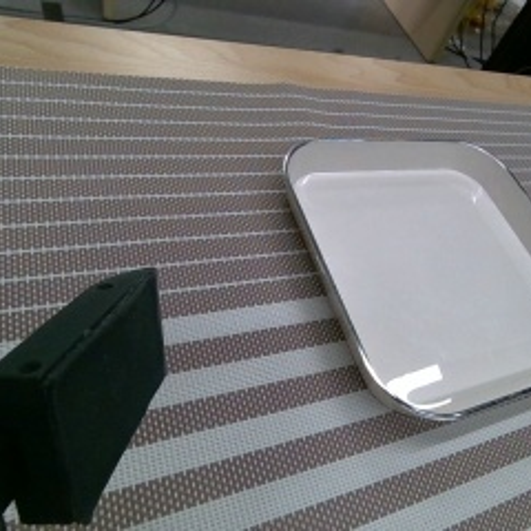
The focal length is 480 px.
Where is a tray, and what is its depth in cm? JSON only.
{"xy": [448, 266], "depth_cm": 25.4}
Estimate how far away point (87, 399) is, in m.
0.067
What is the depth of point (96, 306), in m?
0.077
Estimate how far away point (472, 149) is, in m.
0.295
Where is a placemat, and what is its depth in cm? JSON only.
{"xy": [94, 175], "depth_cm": 21.3}
